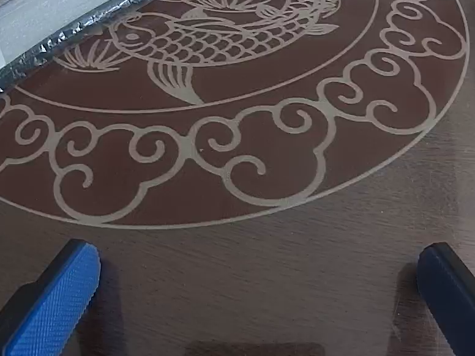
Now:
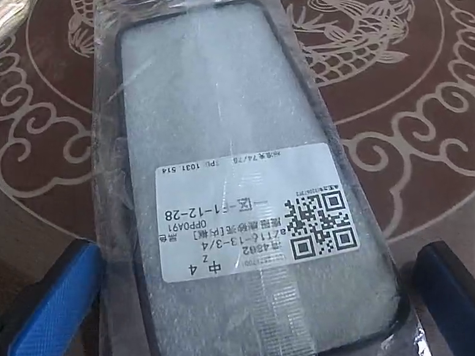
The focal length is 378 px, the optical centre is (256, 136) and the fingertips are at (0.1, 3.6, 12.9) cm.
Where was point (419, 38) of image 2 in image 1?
[351, 10]
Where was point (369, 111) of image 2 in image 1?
[295, 79]
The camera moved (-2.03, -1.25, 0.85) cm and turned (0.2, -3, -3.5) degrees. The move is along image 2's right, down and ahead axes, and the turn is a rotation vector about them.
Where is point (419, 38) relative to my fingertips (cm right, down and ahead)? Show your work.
In image 1: (351, 10)
Lens distortion: too large to triangulate
Depth by eye: about 18.1 cm
Right of the camera: about 8.6 cm
Down from the camera: about -5.2 cm
From the fingertips = (right, down, depth) - fingertips = (8.6, -5.2, 18.1) - (0.1, 3.6, 12.9) = (8.5, -8.8, 5.2) cm
Is that point where the fingertips would close? no
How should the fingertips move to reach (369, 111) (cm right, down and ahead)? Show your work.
In image 1: (295, 79)
Lens distortion: small
Without the rotation = (295, 79) rotated by (-0.2, 3, 3.5) degrees = (318, 83)
Parallax in x = 318 - 369 = -51 px
Pixels from centre = 318 - 256 = 62 px
Depth = (focal length * move right - pixels from centre * move ahead) / parallax = (378 * (-2.03) - 62 * 0.85) / (-51) = (-767.34 - 52.7) / (-51) = -820.04 / (-51) = 16.1 cm
Right of the camera: about 5.0 cm
Down from the camera: about -1.1 cm
From the fingertips = (right, down, depth) - fingertips = (5.0, -1.1, 16.1) - (0.1, 3.6, 12.9) = (4.9, -4.7, 3.2) cm
Is that point where the fingertips would close? no
